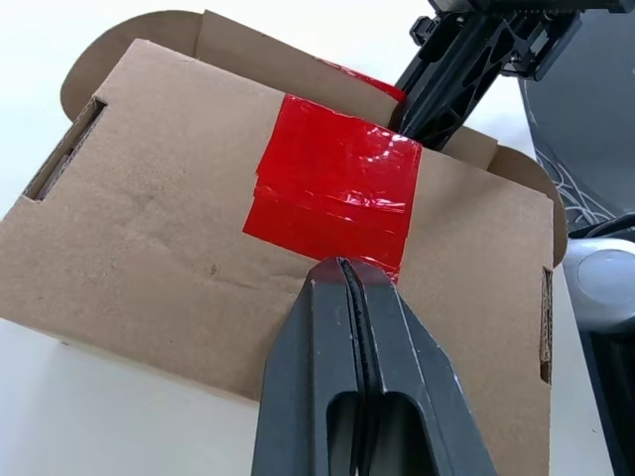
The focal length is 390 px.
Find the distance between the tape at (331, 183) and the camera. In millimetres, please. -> 116 millimetres.
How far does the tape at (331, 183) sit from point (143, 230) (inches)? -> 2.1 inches.
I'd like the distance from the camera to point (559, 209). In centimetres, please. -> 14.2 centimetres.
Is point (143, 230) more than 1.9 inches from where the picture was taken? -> Yes.
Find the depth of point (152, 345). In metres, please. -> 0.087 metres.
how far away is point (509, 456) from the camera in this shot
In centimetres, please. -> 9.3 centimetres.
